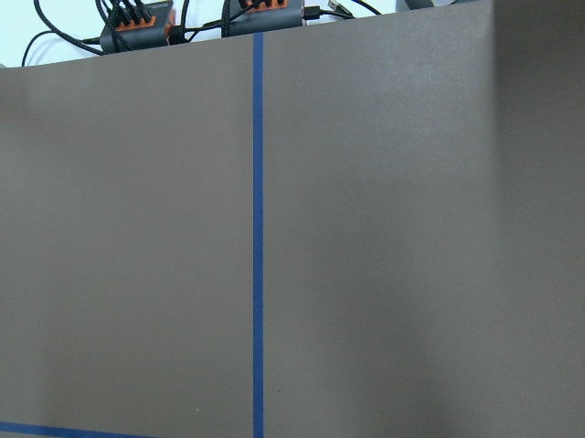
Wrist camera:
<question>distance from camera to the point at (411, 96)? A rough figure will do.</question>
<answer>384 mm.</answer>
<question>So which is further, the point at (507, 125) or the point at (135, 186)?</question>
<answer>The point at (135, 186).</answer>
<question>Determine whether the point at (90, 305) is positioned farther from the camera than the point at (420, 279). Yes or no?</question>
<answer>Yes.</answer>
<question>Quick one: depth of the point at (515, 202)? A rough figure will do.</question>
<answer>357 mm.</answer>
